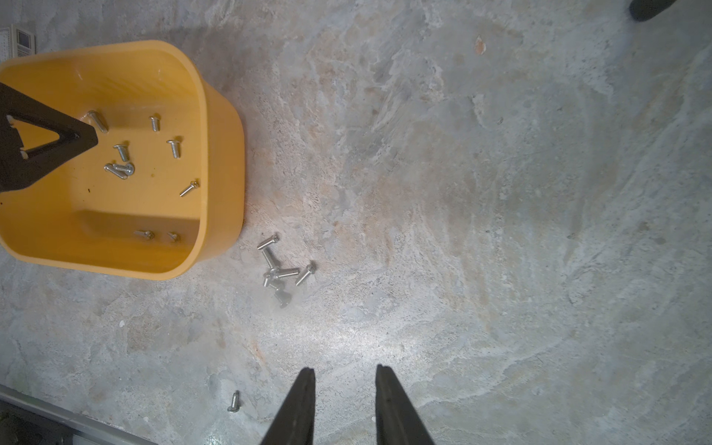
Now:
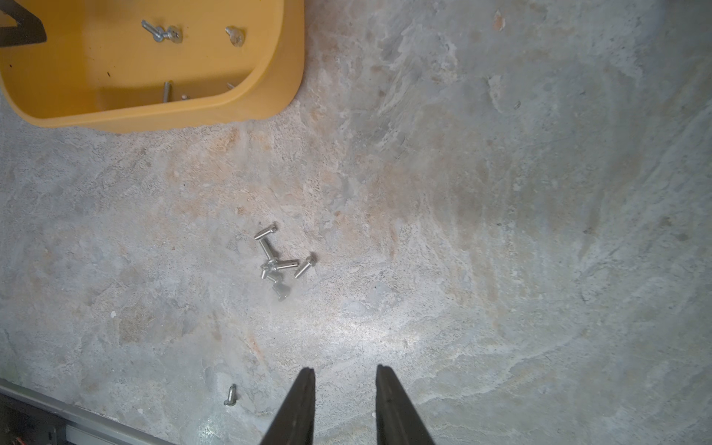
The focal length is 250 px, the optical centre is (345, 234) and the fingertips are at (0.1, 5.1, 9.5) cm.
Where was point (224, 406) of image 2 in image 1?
[228, 412]
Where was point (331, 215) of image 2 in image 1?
[330, 225]
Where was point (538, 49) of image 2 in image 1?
[517, 70]
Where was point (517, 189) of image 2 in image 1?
[503, 198]
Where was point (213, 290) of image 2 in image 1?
[218, 299]
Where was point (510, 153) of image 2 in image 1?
[495, 164]
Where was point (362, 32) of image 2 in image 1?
[356, 57]
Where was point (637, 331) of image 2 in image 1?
[624, 331]
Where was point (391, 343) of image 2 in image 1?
[388, 347]
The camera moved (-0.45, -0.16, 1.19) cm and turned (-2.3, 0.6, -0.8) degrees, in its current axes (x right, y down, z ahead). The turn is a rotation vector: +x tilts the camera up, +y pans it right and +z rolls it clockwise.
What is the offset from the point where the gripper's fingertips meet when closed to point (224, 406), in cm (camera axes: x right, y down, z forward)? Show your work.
Match in image 1: (228, 412)
Lens distortion: small
Without the rotation = (228, 412) rotated by (2.3, -0.6, 0.8) degrees = (226, 397)
Disparity in y = 397 − 406 = -9 px, too small to triangulate
Depth ≈ 26.7 cm
Right of the camera ≈ -12.9 cm
Down from the camera ≈ 17.0 cm
Offset = (right, down, depth) − fingertips = (-12.9, 17.0, 26.7) − (0.1, 5.1, 9.5) = (-13.0, 11.9, 17.2) cm
Is that point where the fingertips would close? no
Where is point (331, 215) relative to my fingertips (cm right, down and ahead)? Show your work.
Match in image 1: (330, 225)
Lens distortion: small
Without the rotation = (330, 225) rotated by (2.3, -0.6, 0.8) degrees = (328, 215)
Disparity in x = 328 − 331 = -3 px, too small to triangulate
Depth ≈ 21.8 cm
Right of the camera = (x − centre x) × depth / focal length = (331 − 345) × 21.8 / 250 = -1.2 cm
Down from the camera = (y − centre y) × depth / focal length = (215 − 234) × 21.8 / 250 = -1.7 cm
Offset = (right, down, depth) − fingertips = (-1.2, -1.7, 21.8) − (0.1, 5.1, 9.5) = (-1.3, -6.8, 12.3) cm
Is that point where the fingertips would close? no
